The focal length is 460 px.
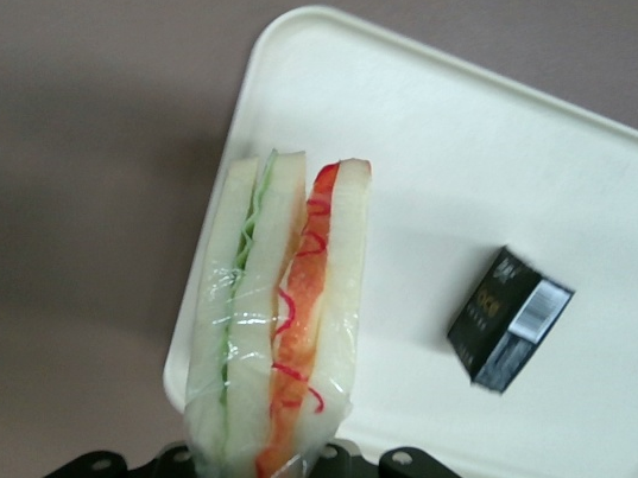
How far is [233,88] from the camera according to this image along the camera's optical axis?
0.864ft

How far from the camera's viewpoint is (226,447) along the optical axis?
107 mm

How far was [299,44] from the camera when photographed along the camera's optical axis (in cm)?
25.6

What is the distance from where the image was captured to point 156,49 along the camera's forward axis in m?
0.257

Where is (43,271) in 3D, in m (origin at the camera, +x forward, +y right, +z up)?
(0.292, -0.173, -0.020)

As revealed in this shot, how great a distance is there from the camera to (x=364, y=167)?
175 millimetres

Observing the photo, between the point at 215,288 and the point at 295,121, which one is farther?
the point at 295,121

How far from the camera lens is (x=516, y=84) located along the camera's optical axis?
262 mm

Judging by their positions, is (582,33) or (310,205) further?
(582,33)

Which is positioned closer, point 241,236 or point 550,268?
point 241,236

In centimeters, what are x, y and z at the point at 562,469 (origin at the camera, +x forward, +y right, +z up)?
(34.1, 18.4, -17.4)

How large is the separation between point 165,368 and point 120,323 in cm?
4.2

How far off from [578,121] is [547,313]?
118mm

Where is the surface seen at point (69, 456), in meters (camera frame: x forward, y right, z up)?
(0.330, -0.177, -0.155)

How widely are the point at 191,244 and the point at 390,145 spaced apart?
0.136 m

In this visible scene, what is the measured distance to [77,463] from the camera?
10.6 centimetres

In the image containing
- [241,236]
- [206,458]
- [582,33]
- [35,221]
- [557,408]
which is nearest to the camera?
[206,458]

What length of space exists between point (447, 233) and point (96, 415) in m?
0.269

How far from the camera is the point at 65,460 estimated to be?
0.332 m

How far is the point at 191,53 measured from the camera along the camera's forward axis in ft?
0.845

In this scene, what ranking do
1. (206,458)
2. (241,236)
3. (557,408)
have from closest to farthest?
1. (206,458)
2. (241,236)
3. (557,408)

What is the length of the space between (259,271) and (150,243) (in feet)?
0.582

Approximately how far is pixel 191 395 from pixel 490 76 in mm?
236
